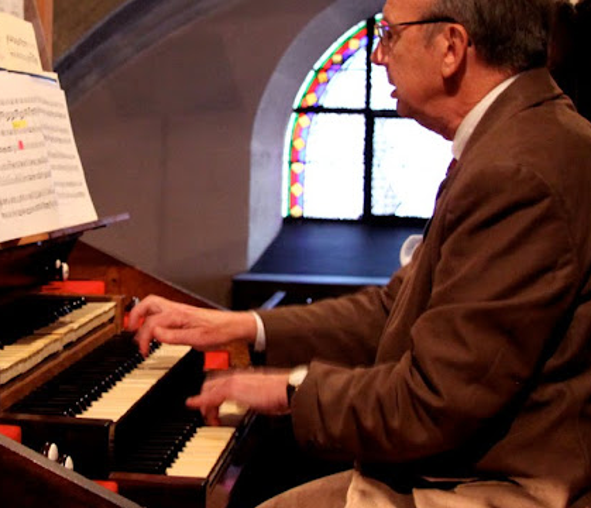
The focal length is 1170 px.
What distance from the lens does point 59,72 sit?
8.35m

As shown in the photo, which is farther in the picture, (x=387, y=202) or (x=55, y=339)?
(x=387, y=202)

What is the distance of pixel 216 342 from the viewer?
2.59m

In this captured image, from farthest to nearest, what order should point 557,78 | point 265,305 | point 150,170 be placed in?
point 150,170 > point 265,305 > point 557,78

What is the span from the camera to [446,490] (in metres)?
1.95

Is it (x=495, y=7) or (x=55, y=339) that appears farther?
(x=55, y=339)

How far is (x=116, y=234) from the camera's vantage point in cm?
959

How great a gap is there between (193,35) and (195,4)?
40 cm

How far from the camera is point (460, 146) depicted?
2.16 meters

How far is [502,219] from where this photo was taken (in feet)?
5.96

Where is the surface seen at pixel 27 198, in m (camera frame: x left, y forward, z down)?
(0.60, 2.61, -0.12)

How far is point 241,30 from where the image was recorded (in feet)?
30.7

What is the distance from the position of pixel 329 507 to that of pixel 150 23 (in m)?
6.89

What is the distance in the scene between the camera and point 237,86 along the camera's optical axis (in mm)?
9425

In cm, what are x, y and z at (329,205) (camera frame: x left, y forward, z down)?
(-29, 1014, -42)

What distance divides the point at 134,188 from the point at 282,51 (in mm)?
1637

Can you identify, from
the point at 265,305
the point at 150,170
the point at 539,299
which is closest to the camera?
the point at 539,299

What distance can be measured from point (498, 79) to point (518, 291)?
51 centimetres

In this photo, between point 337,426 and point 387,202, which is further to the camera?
point 387,202

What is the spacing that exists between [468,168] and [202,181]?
25.0ft

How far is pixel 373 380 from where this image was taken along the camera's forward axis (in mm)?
1920

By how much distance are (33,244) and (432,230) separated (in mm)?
1337

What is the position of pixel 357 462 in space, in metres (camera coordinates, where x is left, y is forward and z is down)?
(-0.11, 2.07, 0.36)
